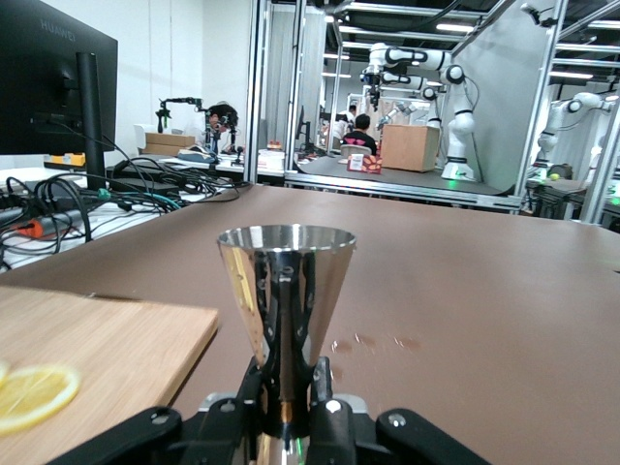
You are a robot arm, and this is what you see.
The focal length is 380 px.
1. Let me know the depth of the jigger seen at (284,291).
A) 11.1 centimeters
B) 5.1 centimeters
A)
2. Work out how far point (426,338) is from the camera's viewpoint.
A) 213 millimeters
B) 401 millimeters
B)
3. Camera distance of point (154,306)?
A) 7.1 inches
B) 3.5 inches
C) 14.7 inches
C)
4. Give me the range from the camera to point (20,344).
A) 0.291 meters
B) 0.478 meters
A)
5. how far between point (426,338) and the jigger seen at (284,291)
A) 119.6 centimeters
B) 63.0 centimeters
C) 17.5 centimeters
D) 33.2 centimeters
D)
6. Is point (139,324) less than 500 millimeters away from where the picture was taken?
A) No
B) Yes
B)
